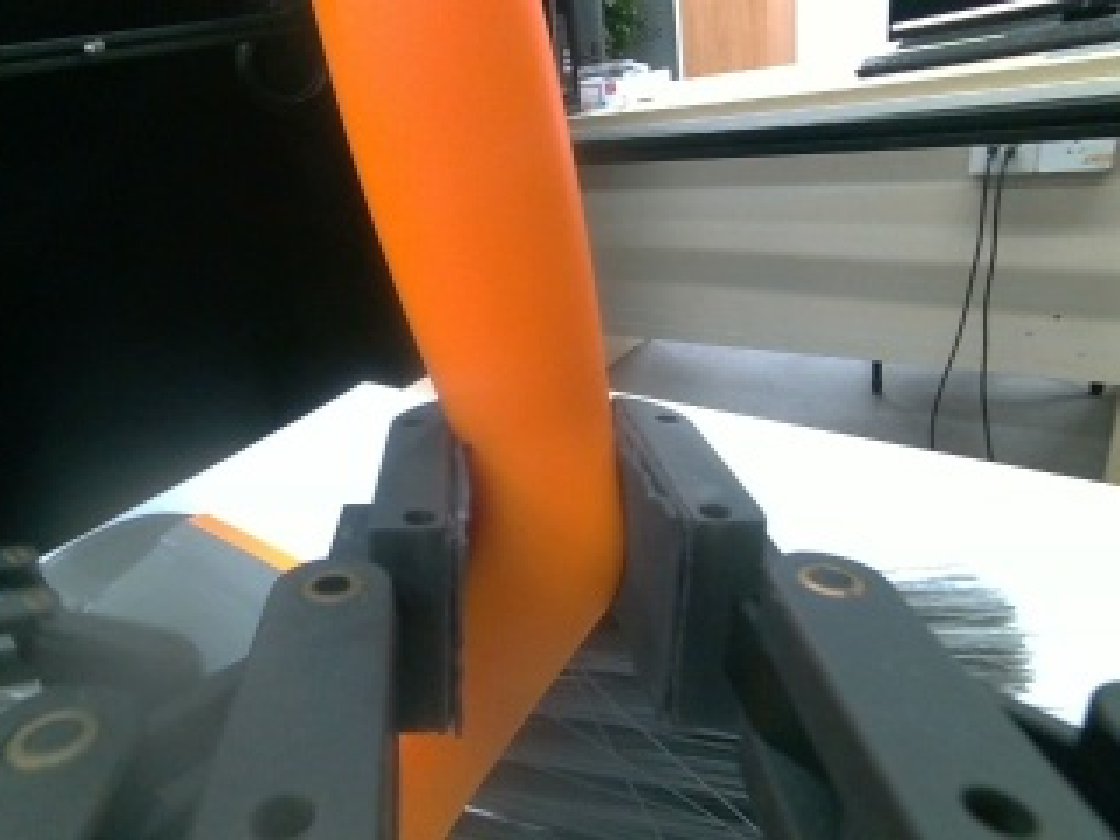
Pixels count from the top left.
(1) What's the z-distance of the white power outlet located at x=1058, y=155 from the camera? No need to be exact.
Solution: ~1.09 m.
